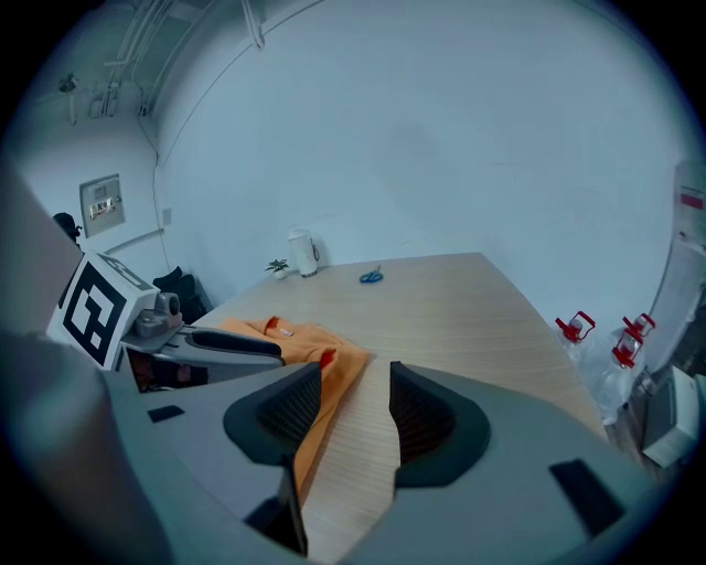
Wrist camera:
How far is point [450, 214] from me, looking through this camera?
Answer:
49.8 centimeters
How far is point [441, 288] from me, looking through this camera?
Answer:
36.8 centimeters
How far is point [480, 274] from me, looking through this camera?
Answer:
38.3 centimeters
